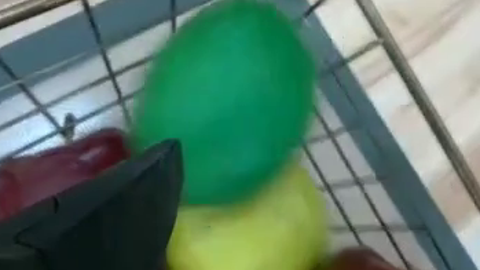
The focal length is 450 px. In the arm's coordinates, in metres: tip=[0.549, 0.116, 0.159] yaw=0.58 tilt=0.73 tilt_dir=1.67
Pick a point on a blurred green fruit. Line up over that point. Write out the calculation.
Blurred green fruit: pixel (228, 98)
Going straight down, the gripper lands at: (272, 175)
Error right in the image ≈ -0.019 m
Error up in the image ≈ 0.023 m
Image right, in the arm's axes = (cos(yaw), sin(yaw)) = (cos(0.58), sin(0.58)) = (0.836, 0.548)
Image up, in the arm's axes = (-sin(yaw), cos(yaw)) = (-0.548, 0.836)
Move = error right × image right + error up × image up = -0.019 × (0.836, 0.548) + 0.023 × (-0.548, 0.836) = (-0.028, 0.009) m
Target = tip + move = (0.549, 0.116) + (-0.028, 0.009) = (0.521, 0.125) m
Length of the move = √((-0.028)² + 0.009²) = 0.029 m
Lined up to begin with (within 0.02 m)? 0.029 ≥ 0.02, so no
